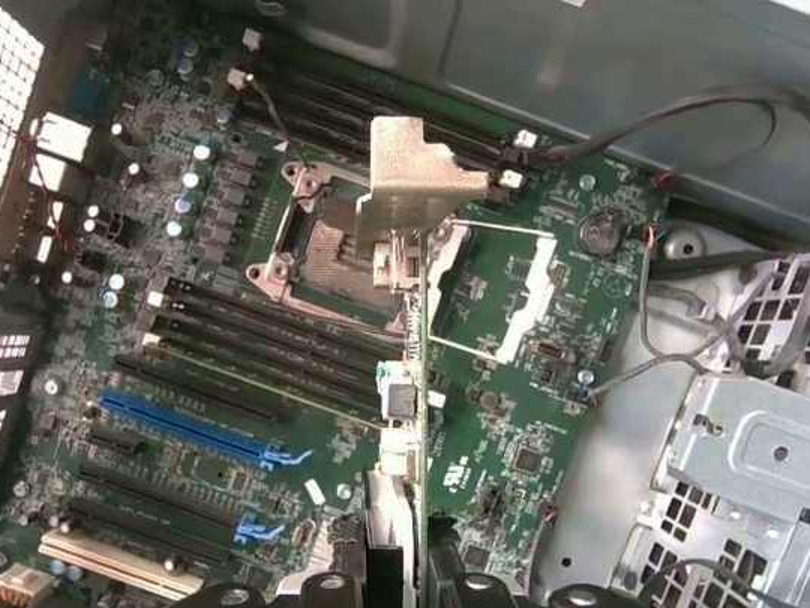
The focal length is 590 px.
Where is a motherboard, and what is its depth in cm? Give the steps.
Pixel: (213, 406)
Opposite edges: (61, 276), (566, 464)
Apparent span = √((566 − 61)² + (464 − 276)²) = 539 px
Real span ≈ 28.0 cm
Distance from the camera = focal length × real span ÷ apparent span = 590 × 28.0 ÷ 539 = 30.6 cm
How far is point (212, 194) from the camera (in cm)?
30.6
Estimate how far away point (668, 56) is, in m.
0.213
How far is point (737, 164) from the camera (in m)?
0.271
